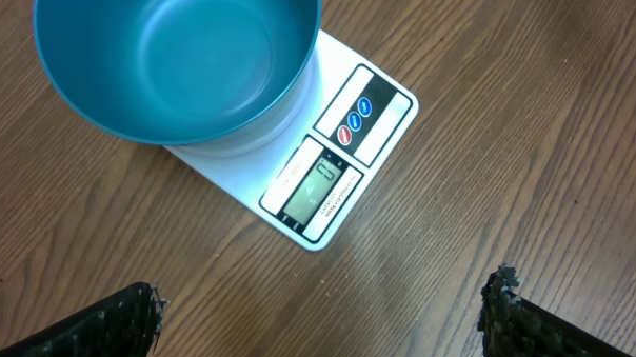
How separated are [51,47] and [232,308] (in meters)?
0.213

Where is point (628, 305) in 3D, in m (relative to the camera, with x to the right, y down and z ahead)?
(0.249, 0.102, 0.267)

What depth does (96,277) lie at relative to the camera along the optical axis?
0.278 metres

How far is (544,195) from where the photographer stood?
28.1cm

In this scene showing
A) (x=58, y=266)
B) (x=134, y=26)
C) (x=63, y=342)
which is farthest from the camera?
(x=58, y=266)

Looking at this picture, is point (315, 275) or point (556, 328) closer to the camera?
point (556, 328)

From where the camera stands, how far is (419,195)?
0.283 m

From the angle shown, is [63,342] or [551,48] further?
[551,48]

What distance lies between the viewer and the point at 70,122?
298mm

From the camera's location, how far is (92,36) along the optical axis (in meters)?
0.232

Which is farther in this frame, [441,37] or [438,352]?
[441,37]

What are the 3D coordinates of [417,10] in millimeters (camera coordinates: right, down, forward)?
(90, -152, 307)

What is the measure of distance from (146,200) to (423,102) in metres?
0.249

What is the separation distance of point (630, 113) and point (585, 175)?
0.070m

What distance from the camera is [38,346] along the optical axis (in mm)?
61

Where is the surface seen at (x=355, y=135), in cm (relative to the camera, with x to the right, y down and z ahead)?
(3.0, -3.4, 27.2)

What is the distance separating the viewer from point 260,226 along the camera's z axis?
0.281 m

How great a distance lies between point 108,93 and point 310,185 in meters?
0.153

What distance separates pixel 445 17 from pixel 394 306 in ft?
0.840

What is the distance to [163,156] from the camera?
0.292 meters

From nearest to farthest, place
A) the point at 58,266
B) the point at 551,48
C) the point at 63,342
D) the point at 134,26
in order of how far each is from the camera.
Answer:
the point at 63,342 → the point at 134,26 → the point at 58,266 → the point at 551,48

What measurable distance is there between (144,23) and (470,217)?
0.299 meters

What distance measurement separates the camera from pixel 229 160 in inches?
10.45
